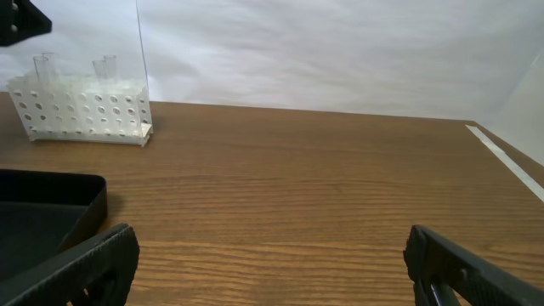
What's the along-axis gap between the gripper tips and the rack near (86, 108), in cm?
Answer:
Roughly 32.2 centimetres ahead of the tips.
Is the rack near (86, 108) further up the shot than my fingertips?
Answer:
Yes.
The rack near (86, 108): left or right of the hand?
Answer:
Left, judging by the image.
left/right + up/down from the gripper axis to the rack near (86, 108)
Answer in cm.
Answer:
Move 28.4 centimetres left and 6.1 centimetres down.
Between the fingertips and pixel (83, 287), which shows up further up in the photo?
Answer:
The fingertips are further up in the photo.
